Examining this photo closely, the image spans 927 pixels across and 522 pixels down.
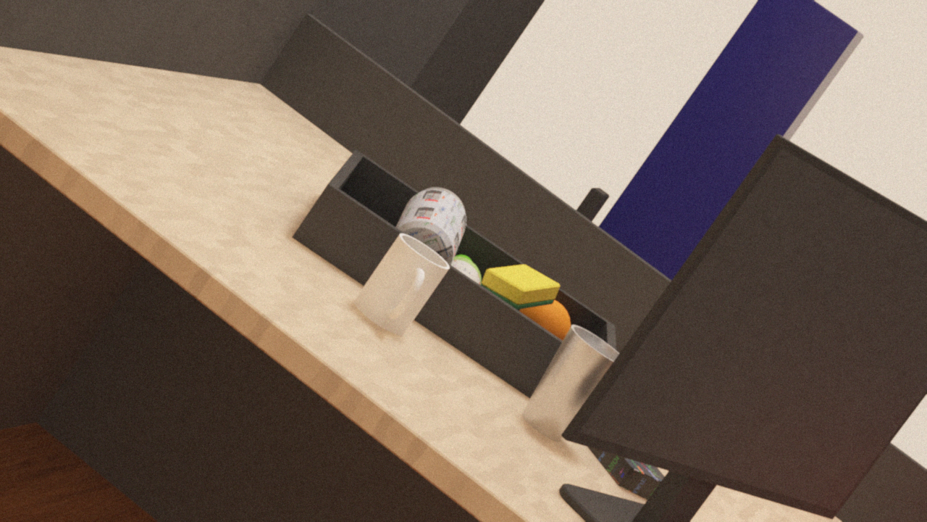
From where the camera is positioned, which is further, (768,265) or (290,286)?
(290,286)

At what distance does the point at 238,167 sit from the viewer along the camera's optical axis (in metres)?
2.621

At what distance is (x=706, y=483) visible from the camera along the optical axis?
223.7cm

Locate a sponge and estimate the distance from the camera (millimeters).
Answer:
[521,286], 2573 millimeters

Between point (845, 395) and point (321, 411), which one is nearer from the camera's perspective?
point (845, 395)

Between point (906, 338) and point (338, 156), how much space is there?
102.6 cm

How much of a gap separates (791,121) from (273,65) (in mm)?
2642

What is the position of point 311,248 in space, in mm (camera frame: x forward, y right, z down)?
(2475, -173, -14)

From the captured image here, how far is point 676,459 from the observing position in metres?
2.151

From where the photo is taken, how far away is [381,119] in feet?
10.300

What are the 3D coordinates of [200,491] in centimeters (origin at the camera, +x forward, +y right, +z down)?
(323.2, -39.2, 34.2)

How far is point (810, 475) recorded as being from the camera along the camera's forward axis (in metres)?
2.347

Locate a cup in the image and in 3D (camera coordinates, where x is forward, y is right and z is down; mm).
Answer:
(568, 382), at (2363, 114, 132)

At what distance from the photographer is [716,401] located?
2.135m

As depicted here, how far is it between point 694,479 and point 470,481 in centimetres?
27.2

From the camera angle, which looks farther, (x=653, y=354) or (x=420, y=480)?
(x=420, y=480)

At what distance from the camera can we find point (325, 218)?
246.8cm

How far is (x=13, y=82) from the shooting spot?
2.323 meters

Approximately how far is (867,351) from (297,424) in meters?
1.145
